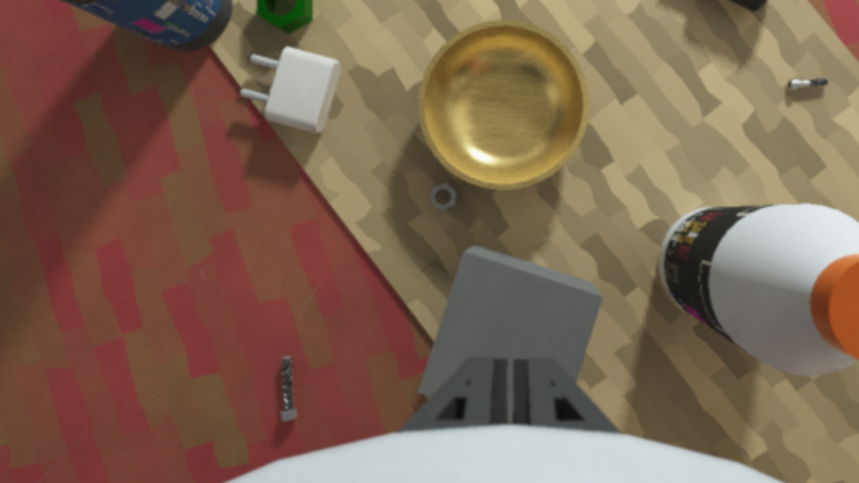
From the jaws, how far left or right is the bolt @ x=288, y=391? I need it in centimeters.

11.8 to the left

From the wrist cam's point of view, where is the bowl @ x=504, y=104 relative to the gripper's aim, horizontally and vertically? I need it in centimeters.

0.5 to the left / 2.1 up

Left or right: where is the nut @ x=435, y=200 relative to the jaws?

left

The plug @ x=299, y=89: offset from the fingertips, in the hand frame? I need it in centimeters.

11.1 to the left / 2.9 up / 26.2 forward

Does the ray from the fingers go within 2.7 cm of the block @ x=512, y=316?

Nope.

Verify: TCP axis passes within 4.2 cm of the bottle @ x=799, y=288.

Nope.

What distance lies between the spot at pixel x=828, y=437 and the tips of the gripper? I need it in centimeters.

31.4

